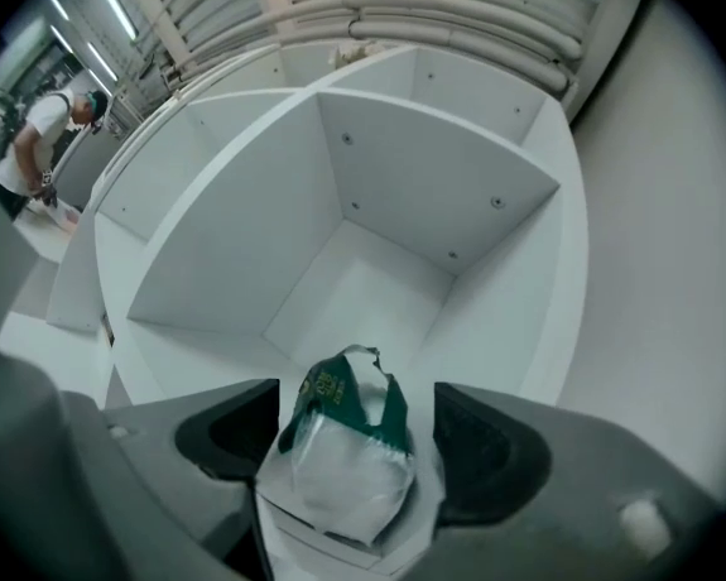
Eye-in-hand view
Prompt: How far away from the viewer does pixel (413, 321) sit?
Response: Maybe 32 centimetres.

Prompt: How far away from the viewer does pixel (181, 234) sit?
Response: Maybe 12 centimetres.

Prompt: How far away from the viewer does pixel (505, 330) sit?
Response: Maybe 13 centimetres.

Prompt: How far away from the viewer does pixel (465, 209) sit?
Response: Maybe 20 centimetres.

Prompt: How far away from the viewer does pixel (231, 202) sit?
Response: Maybe 15 centimetres.

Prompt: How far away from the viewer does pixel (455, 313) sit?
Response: Maybe 26 centimetres.

